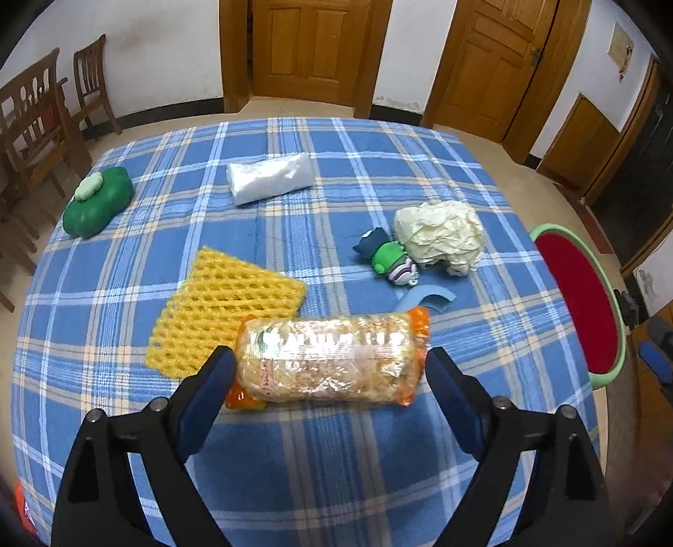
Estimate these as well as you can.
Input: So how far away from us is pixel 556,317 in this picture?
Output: 18.2 cm
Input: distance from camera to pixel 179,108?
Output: 135.6 cm
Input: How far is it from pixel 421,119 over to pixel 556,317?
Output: 174.1 cm
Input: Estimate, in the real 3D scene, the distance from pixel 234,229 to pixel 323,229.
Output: 7.0 cm
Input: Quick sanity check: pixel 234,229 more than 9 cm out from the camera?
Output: Yes
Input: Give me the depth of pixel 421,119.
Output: 149.1 cm
